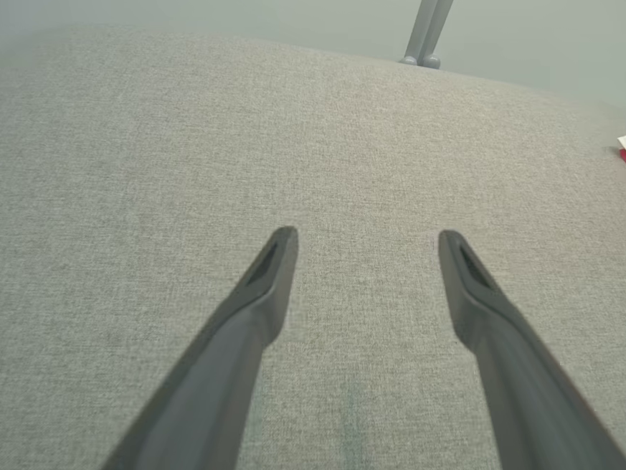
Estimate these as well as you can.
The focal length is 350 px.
From where this photo was taken, how far away is the point at (523, 213) in mm? 247
Let me know the depth of the point at (561, 191). Give it in mm. 266
Estimate depth: the point at (592, 285). Give it in mm. 218
Less than 80 mm from the camera: is that where the point at (408, 417) is? True or false? False
The point at (62, 39) vs the point at (615, 362), which is nearer the lens? point at (615, 362)
Estimate the real-world distance between the point at (615, 362) and the point at (193, 287). Give it in mm. 252
Checking: how far is the point at (193, 287) from my camera right now in mm? 195
How far apart, point to point, are the point at (523, 213) and the point at (592, 285) in mm? 67
